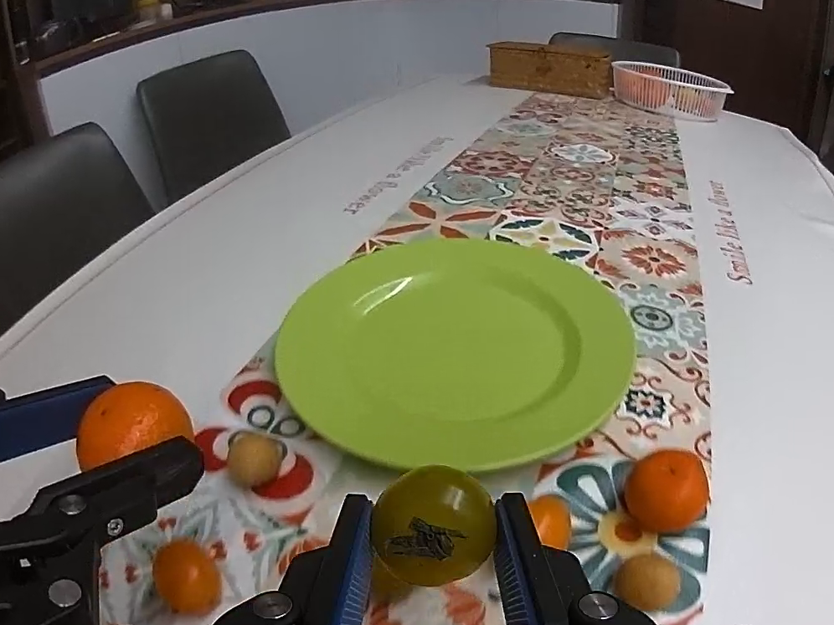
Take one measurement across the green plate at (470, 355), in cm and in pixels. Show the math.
True span ≈ 21.4 cm
Edges: (276, 346), (633, 362)
Span in pixels = √((633 - 276)² + (362 - 346)²) = 357 px
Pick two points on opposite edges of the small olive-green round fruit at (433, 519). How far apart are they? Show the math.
True span ≈ 2.7 cm
Edges: (433, 466), (433, 586)
Span in pixels = 586 - 466 = 120 px
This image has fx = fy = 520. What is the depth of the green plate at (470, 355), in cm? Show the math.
Depth = focal length × true span / span in pixels = 520 × 21.4 / 357 = 31.2 cm
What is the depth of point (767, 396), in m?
0.29
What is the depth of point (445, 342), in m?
0.33
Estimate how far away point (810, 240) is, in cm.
45.8
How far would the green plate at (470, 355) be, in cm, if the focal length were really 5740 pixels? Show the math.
Depth = focal length × true span / span in pixels = 5740 × 21.4 / 357 = 344.1 cm
